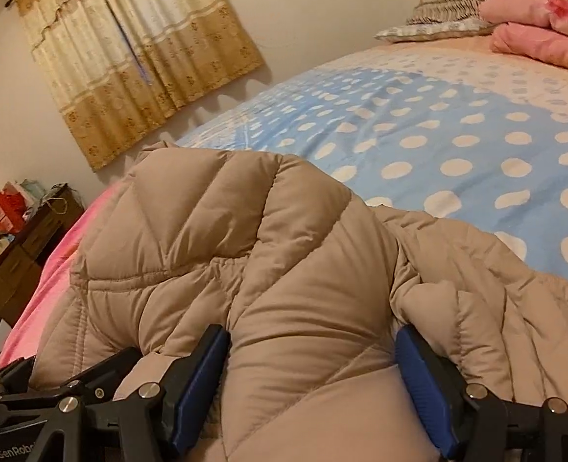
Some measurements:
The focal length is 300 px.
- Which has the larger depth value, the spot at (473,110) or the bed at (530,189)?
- The spot at (473,110) is further away.
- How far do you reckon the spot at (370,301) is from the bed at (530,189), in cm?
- The distance is about 17.4 cm.
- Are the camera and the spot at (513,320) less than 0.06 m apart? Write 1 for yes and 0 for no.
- 0
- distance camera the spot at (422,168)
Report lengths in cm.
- 25.3 cm, roughly.
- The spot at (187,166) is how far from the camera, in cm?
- Close to 14.6 cm.
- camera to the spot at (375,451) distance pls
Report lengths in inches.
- I'd estimate 2.5 in.
